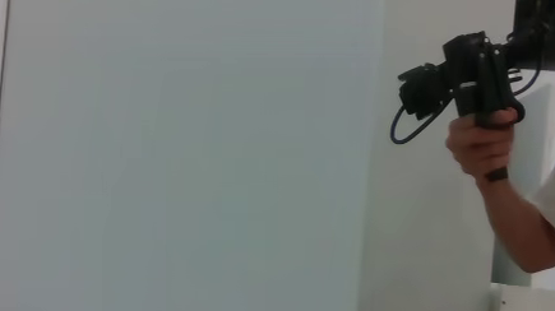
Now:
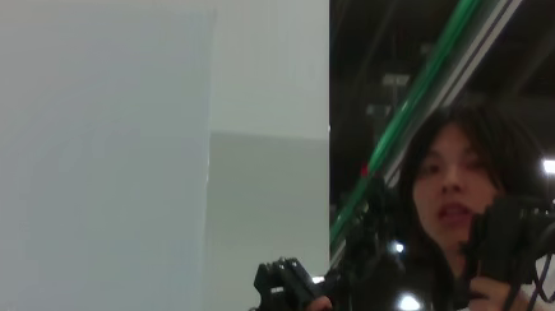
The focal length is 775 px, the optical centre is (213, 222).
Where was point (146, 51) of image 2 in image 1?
out of view
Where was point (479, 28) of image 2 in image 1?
out of view
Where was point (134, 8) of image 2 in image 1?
out of view
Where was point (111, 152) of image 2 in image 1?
out of view
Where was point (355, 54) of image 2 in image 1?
out of view
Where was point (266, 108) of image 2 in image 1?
out of view
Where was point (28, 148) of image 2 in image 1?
out of view
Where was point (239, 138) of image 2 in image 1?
out of view
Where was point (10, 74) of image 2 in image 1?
out of view
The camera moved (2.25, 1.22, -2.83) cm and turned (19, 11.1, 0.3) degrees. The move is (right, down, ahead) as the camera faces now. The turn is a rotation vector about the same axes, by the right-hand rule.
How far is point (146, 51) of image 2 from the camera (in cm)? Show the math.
Match in image 1: out of view, so can't triangulate
Depth by eye ≈ 93.6 cm
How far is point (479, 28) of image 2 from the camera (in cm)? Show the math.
Match in image 1: out of view, so can't triangulate
Depth by eye ≈ 329.9 cm
